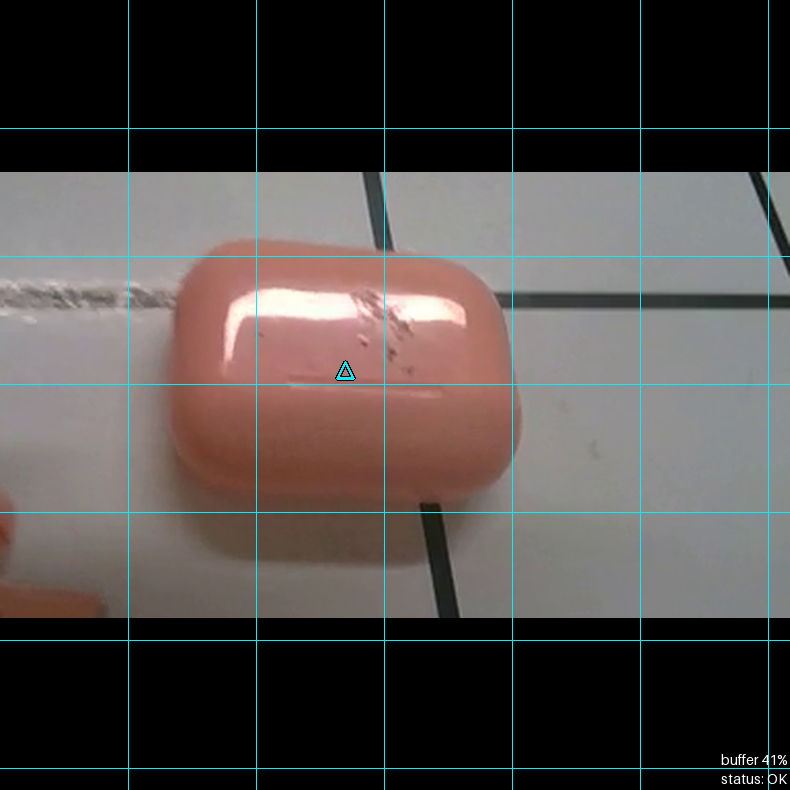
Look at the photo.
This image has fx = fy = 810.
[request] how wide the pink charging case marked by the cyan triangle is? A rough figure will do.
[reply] 58 mm
